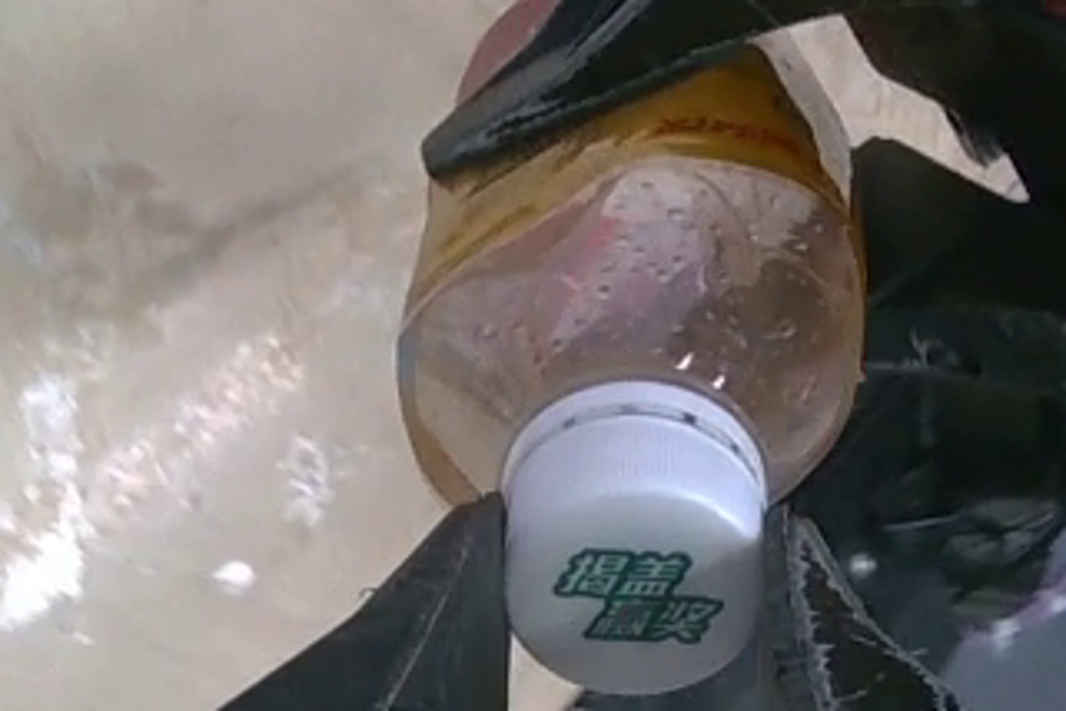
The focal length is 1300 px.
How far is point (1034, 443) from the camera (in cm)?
46.6
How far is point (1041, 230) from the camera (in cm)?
20.3
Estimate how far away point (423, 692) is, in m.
0.090
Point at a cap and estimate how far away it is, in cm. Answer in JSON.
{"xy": [632, 480], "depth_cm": 13.1}
